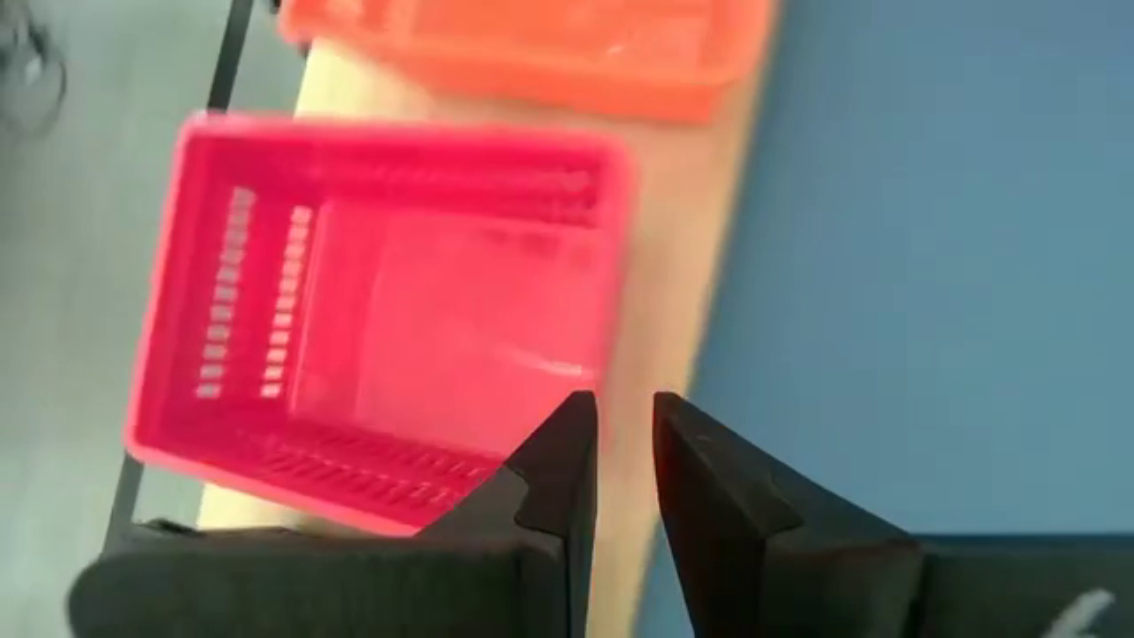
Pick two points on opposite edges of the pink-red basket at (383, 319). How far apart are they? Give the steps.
Actual span ≈ 11.8 cm
Edge pixels: (349, 524), (406, 126)
Apparent span = √((406 − 349)² + (524 − 126)²) = 402 px
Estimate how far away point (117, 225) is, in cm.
148.0
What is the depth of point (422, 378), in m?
0.222
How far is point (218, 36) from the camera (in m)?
1.431
